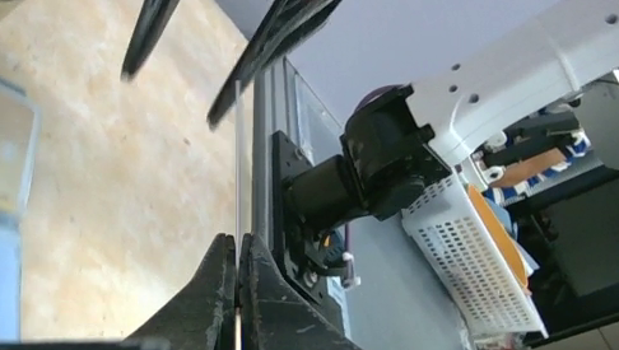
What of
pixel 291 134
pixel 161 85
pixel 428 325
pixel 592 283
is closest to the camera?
pixel 161 85

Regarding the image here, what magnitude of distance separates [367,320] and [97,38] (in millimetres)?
383

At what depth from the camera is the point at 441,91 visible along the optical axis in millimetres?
461

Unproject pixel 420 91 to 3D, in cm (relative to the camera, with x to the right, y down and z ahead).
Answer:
(9.0, -7.0, 47.0)

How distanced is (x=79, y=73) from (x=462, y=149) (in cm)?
30.0

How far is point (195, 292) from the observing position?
0.321 feet

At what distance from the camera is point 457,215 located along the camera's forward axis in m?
0.86

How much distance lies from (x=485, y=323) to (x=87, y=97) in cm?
82.2

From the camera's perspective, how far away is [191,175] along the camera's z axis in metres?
0.41

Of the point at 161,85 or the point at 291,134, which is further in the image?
the point at 291,134

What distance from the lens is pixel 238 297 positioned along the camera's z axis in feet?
0.32

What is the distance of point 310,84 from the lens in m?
0.82

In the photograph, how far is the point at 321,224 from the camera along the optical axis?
1.688ft

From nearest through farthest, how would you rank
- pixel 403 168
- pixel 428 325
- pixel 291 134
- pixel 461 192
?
pixel 403 168
pixel 291 134
pixel 428 325
pixel 461 192

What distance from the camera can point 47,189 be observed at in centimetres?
27.0

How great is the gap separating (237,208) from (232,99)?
244 millimetres

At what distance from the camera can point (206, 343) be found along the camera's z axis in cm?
7.5

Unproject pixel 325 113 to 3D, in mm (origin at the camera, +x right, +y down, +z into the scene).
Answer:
(20, -89, 812)

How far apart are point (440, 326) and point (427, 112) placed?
46.6 cm

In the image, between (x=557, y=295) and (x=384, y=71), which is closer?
(x=384, y=71)

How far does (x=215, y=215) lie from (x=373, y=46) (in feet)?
1.52

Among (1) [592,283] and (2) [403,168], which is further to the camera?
(1) [592,283]

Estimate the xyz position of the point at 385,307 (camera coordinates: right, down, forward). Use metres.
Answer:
(0.085, 0.153, 0.651)
